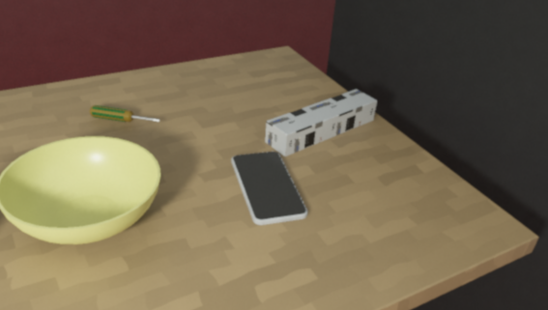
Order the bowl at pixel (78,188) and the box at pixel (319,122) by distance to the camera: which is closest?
the bowl
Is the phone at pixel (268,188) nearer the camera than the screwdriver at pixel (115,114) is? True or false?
true
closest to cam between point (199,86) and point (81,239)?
point (81,239)
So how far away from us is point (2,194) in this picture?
59.2 centimeters
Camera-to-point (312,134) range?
78.2 centimeters
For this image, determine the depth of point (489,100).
81.6 centimeters
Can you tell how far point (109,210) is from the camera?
64.5 centimeters
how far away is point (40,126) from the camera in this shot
79.4 centimeters
